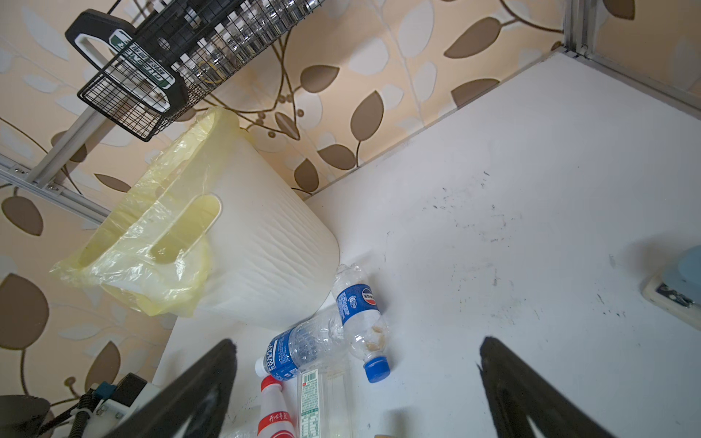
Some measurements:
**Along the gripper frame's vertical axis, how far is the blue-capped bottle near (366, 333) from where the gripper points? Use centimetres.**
down 19.3

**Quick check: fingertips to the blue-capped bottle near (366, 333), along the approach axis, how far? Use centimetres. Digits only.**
16.6

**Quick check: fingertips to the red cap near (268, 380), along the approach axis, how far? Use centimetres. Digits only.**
17.9

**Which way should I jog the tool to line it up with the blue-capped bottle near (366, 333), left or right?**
right

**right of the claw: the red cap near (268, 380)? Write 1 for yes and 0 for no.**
0

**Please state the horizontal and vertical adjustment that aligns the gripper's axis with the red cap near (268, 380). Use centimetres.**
left 14.4 / down 31.4

